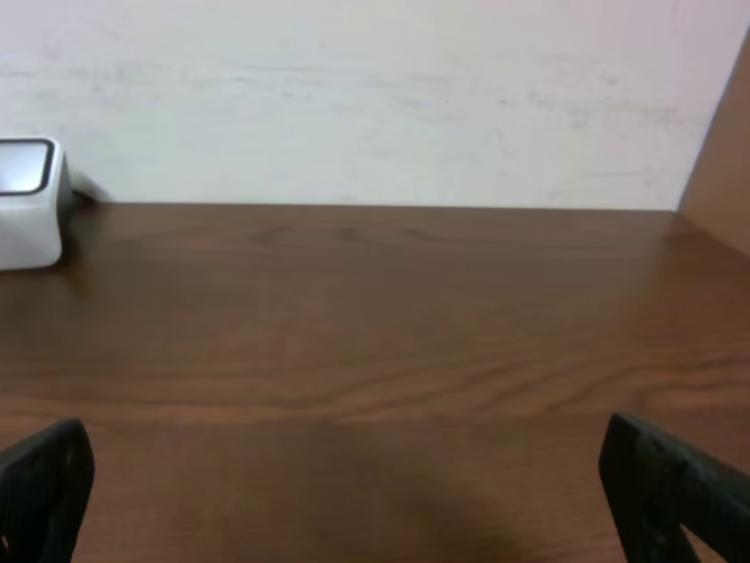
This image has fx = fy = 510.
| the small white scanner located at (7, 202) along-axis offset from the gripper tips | 338 millimeters. |
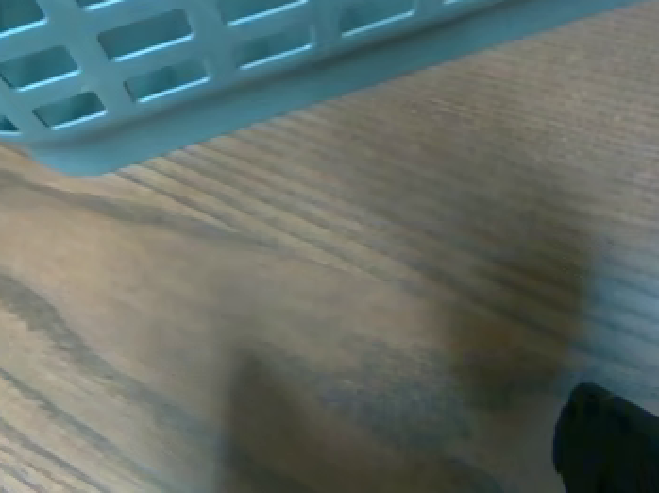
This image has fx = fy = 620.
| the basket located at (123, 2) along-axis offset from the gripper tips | 98 millimeters. |
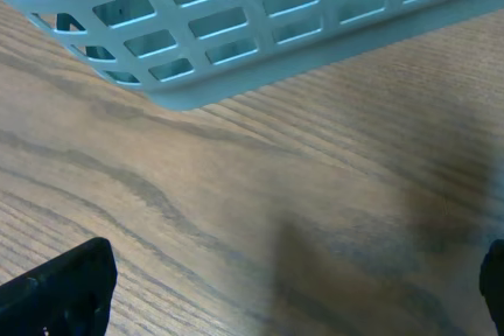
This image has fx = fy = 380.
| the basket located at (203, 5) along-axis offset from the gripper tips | 97 millimeters. |
